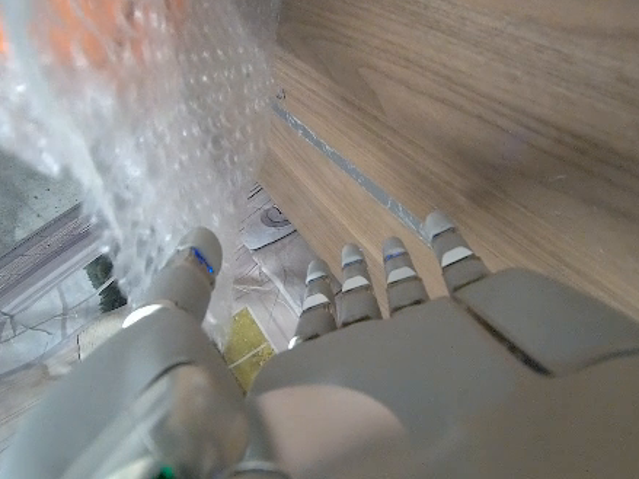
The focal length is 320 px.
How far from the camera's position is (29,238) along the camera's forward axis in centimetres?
76.9

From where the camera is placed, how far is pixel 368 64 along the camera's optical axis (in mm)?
235

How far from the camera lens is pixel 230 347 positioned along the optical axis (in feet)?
1.691

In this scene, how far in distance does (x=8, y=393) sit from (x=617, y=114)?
76.3cm

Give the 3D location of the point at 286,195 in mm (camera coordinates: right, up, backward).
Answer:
(-62, 72, -585)

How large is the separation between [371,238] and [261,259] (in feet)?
1.039

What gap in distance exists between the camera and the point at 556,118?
149 mm

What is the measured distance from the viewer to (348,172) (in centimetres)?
34.1

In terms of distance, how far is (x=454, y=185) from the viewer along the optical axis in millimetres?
222

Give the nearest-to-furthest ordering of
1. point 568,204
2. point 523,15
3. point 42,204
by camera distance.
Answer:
point 523,15, point 568,204, point 42,204

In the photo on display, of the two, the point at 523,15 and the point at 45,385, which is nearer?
the point at 523,15

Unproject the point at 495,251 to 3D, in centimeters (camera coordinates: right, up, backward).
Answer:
(11.7, -0.7, -22.0)

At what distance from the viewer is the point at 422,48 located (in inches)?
7.50

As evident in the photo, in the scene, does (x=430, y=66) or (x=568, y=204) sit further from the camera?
(x=430, y=66)

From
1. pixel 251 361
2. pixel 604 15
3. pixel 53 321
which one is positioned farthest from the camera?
pixel 53 321

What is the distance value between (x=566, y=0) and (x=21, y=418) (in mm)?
708

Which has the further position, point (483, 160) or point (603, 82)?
point (483, 160)

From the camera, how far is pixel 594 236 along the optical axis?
0.161m

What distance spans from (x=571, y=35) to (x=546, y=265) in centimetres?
11.1

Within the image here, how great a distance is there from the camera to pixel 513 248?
206 millimetres

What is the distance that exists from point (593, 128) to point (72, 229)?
3.111 feet

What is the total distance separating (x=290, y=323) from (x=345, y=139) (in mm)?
320

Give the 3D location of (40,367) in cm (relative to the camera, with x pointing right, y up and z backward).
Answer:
(-48.0, -20.2, -54.0)
